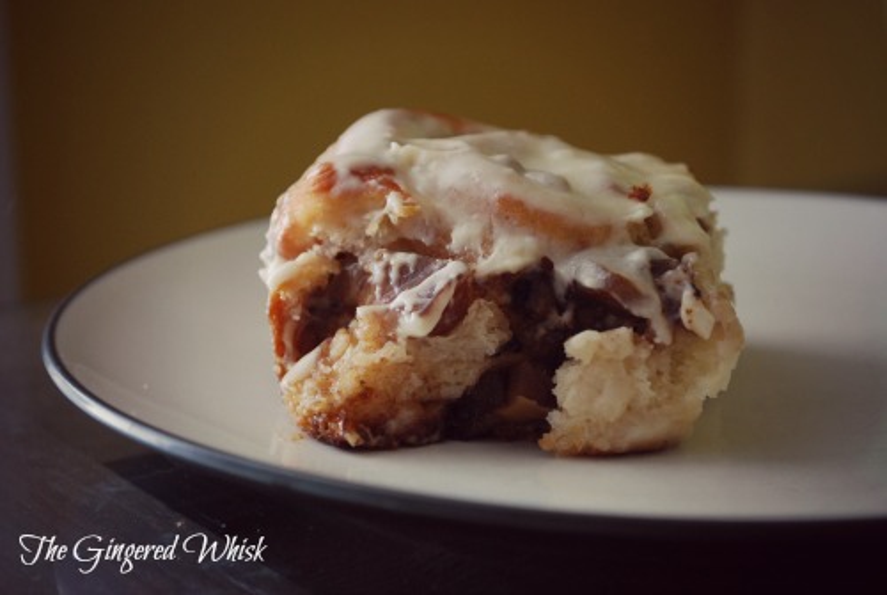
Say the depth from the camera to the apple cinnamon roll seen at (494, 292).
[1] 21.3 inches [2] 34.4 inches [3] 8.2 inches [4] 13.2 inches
[4]
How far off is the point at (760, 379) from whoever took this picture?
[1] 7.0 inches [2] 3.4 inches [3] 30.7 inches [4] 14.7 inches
[4]
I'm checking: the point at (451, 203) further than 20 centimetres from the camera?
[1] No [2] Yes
[2]
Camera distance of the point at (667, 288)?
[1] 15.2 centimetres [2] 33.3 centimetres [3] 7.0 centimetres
[2]
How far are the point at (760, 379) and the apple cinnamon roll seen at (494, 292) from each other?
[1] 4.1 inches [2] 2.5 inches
[2]
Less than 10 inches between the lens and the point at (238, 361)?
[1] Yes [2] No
[2]
